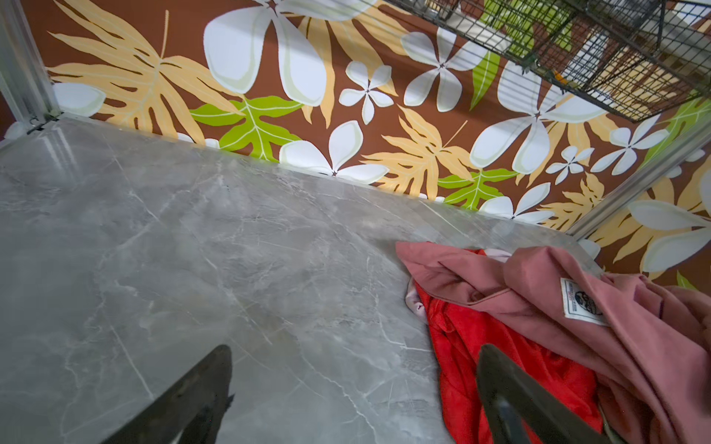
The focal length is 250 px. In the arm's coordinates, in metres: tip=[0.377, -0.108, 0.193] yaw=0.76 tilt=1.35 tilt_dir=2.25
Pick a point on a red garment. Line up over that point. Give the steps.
Red garment: at (463, 329)
Spot straight below the gripper: below the picture
Error right in the picture ~ 0.183 m
Error up in the picture ~ 0.105 m
Picture right, in the arm's axes = (cos(yaw), sin(yaw)) = (cos(0.76), sin(0.76)) = (0.725, 0.689)
Picture up, in the arm's axes = (-sin(yaw), cos(yaw)) = (-0.689, 0.725)
Move = error right * picture right + error up * picture up = 0.183 * (0.725, 0.689) + 0.105 * (-0.689, 0.725) = (0.060, 0.202) m
New position = tip + move = (0.377, -0.108) + (0.060, 0.202) = (0.437, 0.094) m
Length of the move = sqrt(0.060**2 + 0.202**2) = 0.211 m
Lined up already (within 0.02 m)? 0.211 >= 0.02, so no
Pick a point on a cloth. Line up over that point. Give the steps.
Cloth: at (648, 358)
Spot straight below the gripper: below the picture
Error right in the picture ~ 0.256 m
Error up in the picture ~ 0.042 m
Picture right, in the arm's axes = (cos(yaw), sin(yaw)) = (cos(0.76), sin(0.76)) = (0.725, 0.689)
Picture up, in the arm's axes = (-sin(yaw), cos(yaw)) = (-0.689, 0.725)
Move = error right * picture right + error up * picture up = 0.256 * (0.725, 0.689) + 0.042 * (-0.689, 0.725) = (0.157, 0.207) m
New position = tip + move = (0.377, -0.108) + (0.157, 0.207) = (0.534, 0.099) m
Length of the move = sqrt(0.157**2 + 0.207**2) = 0.260 m
Lined up already (within 0.02 m)? 0.260 >= 0.02, so no
